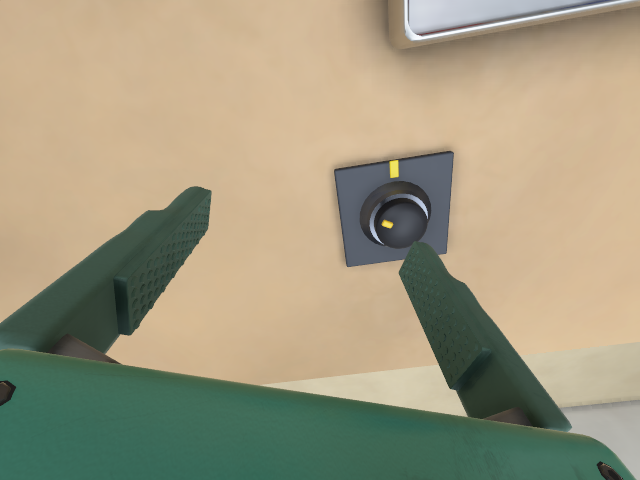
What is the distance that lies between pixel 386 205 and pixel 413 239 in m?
0.041

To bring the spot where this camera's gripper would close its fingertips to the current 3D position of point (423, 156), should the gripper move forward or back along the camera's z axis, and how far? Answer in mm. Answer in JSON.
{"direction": "forward", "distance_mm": 110}

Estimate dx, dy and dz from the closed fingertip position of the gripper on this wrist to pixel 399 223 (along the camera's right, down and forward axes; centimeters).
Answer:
(7.5, -1.2, 10.6)

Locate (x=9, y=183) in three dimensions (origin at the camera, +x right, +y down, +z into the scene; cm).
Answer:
(-29.8, -5.4, 26.9)

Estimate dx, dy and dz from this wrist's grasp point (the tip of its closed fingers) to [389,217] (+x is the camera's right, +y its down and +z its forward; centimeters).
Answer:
(6.6, -1.8, 10.4)

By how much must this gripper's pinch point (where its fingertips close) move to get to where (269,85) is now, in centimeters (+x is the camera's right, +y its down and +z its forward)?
(-3.8, -12.6, 8.7)

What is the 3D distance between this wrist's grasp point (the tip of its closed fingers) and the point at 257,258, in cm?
18.2

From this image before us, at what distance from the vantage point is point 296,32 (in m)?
0.216

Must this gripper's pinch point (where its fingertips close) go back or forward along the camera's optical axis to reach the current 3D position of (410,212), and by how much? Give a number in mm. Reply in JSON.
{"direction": "forward", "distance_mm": 101}

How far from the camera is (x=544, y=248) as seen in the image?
1.026 feet

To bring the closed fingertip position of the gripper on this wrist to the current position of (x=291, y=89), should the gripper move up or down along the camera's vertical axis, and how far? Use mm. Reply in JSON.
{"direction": "up", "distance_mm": 123}

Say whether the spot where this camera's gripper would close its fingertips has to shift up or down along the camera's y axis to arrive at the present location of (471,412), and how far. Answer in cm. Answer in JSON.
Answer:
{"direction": "down", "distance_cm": 5.9}

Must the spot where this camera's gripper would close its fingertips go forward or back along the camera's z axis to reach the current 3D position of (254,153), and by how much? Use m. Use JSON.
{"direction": "forward", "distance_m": 0.113}

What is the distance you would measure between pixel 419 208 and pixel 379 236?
0.142 feet

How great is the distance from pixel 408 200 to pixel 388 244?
44 millimetres

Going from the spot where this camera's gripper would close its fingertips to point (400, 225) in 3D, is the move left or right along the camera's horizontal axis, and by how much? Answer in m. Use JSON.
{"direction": "right", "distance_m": 0.076}

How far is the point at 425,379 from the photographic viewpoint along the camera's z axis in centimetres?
164.6

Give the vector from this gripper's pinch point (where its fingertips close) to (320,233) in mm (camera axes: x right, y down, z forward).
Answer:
(4, -4, 154)

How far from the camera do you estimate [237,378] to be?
412mm

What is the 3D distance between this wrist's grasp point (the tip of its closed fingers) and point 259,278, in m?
0.198
